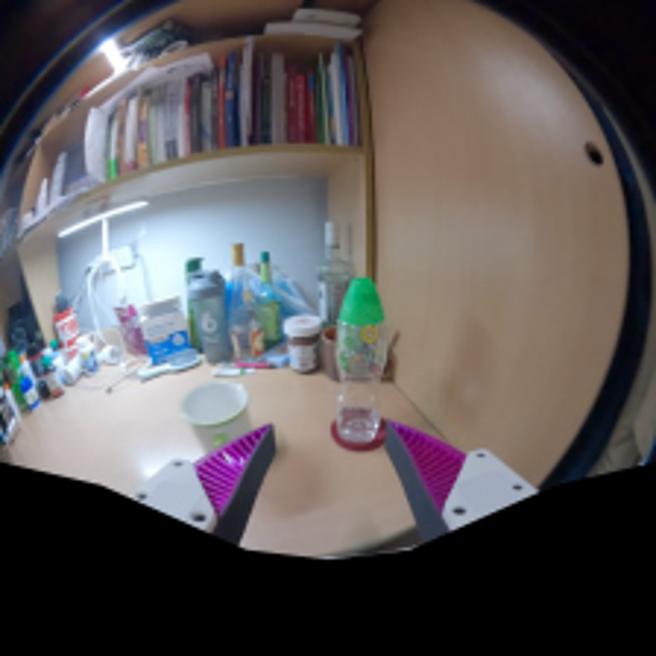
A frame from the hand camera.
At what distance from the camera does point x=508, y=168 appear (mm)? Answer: Roughly 171 mm.
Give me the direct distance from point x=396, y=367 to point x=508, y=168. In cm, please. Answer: It comes to 39.9 cm.
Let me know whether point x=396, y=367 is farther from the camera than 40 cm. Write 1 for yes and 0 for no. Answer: 1
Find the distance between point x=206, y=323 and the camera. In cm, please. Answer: About 53.0 cm from the camera.
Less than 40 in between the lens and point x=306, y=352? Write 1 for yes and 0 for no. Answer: 1
